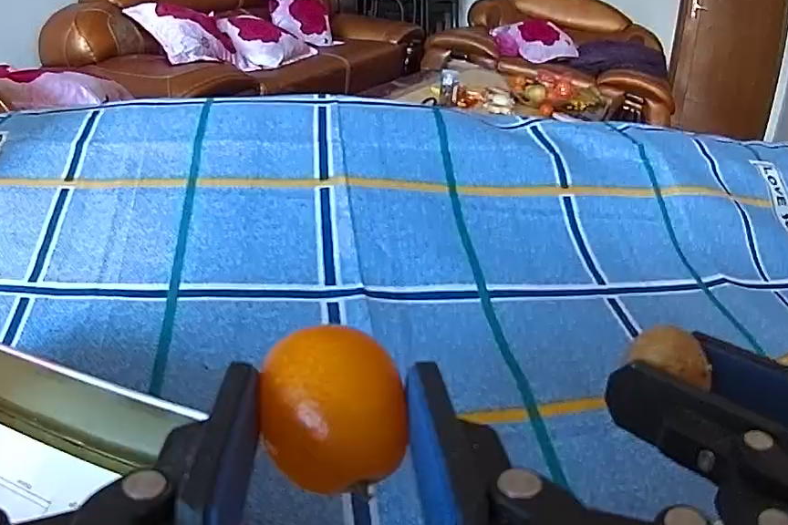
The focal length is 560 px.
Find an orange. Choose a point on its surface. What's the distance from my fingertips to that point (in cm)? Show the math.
Where the fingertips would meet: at (331, 383), depth ≈ 13.1 cm
Orange: at (329, 389), depth ≈ 11.2 cm
Ahead = object depth − fingertip depth = 11.2 − 13.1 = -1.9 cm
Right of the fingertips ≈ 0.0 cm
Down from the fingertips ≈ -0.4 cm
Distance = √(ahead² + right² + down²) = √((-1.9)² + 0.0² + (-0.4)²) = 1.9 cm
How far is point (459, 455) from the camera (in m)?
0.09
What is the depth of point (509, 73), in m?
2.68
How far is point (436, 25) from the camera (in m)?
3.70
